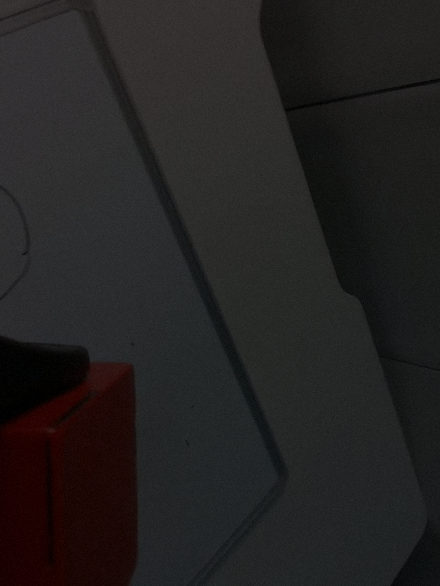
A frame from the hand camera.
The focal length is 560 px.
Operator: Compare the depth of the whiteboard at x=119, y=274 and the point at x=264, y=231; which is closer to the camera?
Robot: The whiteboard at x=119, y=274.
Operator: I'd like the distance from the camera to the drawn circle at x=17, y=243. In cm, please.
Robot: 45.7 cm.
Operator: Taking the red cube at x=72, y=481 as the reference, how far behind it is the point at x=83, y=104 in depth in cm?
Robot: 38.7 cm.
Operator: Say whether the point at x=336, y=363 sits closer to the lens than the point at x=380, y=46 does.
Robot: No.
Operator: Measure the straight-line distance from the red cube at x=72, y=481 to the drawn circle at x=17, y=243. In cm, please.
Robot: 39.1 cm.
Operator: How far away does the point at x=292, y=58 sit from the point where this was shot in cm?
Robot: 68.2 cm.
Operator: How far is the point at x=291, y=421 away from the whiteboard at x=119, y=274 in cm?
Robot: 33.2 cm.
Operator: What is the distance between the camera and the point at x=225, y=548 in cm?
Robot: 66.0 cm.
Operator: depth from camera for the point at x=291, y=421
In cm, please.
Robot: 72.6 cm.
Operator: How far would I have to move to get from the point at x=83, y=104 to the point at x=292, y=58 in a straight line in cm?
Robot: 31.2 cm.
